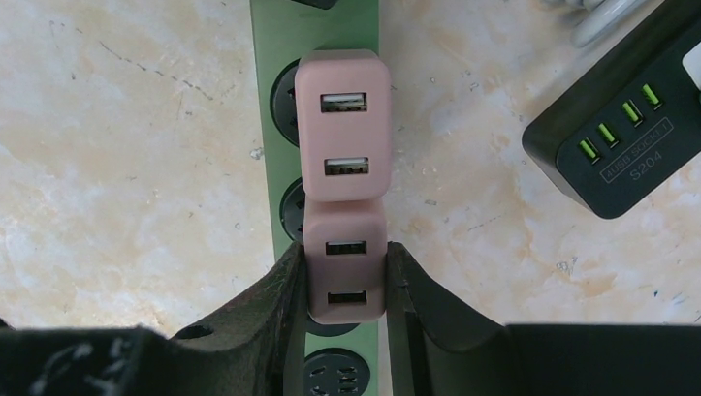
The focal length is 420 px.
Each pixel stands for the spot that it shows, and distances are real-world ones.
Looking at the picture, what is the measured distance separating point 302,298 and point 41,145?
162 mm

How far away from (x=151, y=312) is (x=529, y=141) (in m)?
0.210

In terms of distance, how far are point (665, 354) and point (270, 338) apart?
5.2cm

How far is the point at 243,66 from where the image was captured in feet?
0.589

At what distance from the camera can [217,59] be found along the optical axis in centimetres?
17.8

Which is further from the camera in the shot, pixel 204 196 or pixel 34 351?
pixel 204 196

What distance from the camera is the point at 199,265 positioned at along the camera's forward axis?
21.6 centimetres

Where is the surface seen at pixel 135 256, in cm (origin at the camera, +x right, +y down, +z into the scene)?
(-10.7, 2.9, 21.3)

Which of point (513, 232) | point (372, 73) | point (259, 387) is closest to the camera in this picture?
point (259, 387)

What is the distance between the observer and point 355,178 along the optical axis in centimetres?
12.0

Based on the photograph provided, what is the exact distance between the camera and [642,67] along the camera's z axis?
0.159 meters

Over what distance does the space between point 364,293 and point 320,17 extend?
9.6 centimetres

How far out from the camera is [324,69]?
0.355 feet

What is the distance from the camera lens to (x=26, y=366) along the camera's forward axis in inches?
1.28

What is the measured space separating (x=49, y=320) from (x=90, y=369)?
243 millimetres

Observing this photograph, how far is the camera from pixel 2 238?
20.6 cm

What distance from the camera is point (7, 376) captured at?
1.26 inches

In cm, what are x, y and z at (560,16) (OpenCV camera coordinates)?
(9.1, -7.9, 17.6)

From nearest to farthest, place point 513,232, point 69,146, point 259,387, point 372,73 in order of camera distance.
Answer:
1. point 259,387
2. point 372,73
3. point 69,146
4. point 513,232

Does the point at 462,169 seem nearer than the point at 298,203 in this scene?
No

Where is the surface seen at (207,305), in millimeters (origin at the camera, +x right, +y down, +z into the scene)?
(-75, 57, 226)

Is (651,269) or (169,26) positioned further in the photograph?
(651,269)

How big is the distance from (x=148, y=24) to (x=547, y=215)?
205 mm
